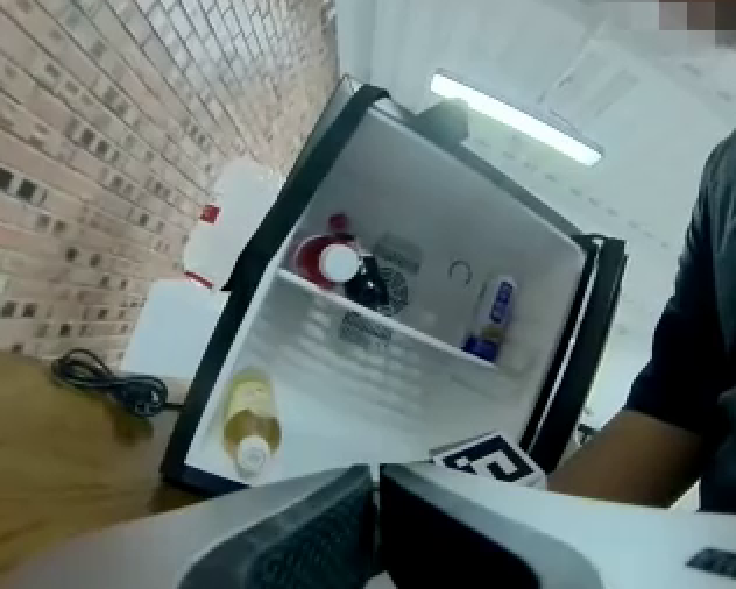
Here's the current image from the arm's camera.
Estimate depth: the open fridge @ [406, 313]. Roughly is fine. ~0.62m
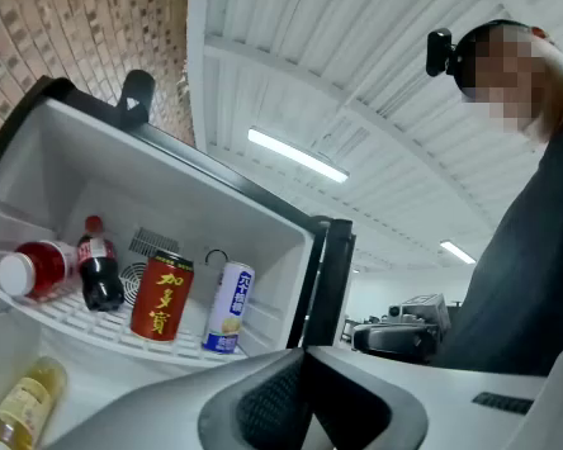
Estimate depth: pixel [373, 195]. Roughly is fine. ~2.77m
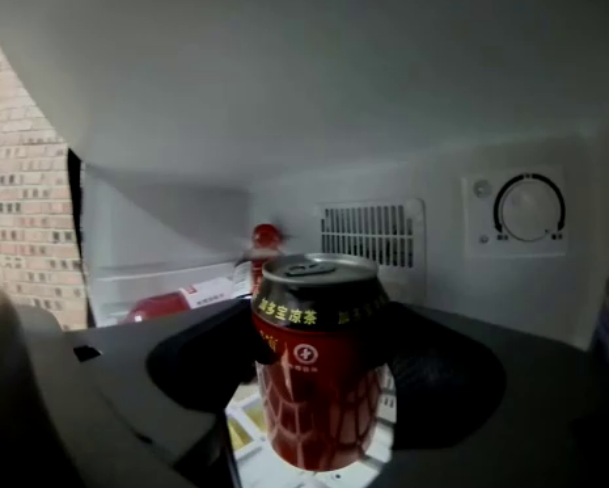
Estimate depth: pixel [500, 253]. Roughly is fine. ~0.10m
